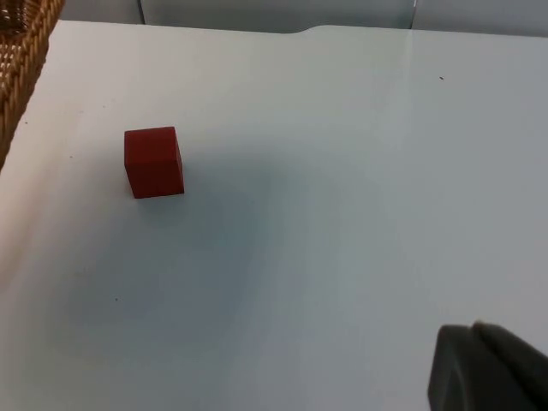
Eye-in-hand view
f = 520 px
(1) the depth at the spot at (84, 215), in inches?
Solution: Roughly 20.0 in from the viewpoint.
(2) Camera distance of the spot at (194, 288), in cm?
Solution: 45.3 cm, roughly.
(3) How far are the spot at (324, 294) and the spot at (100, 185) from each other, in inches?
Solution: Roughly 10.1 in in a straight line.
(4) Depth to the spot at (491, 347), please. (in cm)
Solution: Approximately 10.5 cm.
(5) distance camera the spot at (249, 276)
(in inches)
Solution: About 18.1 in from the camera.
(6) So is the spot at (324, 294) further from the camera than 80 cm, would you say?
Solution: No
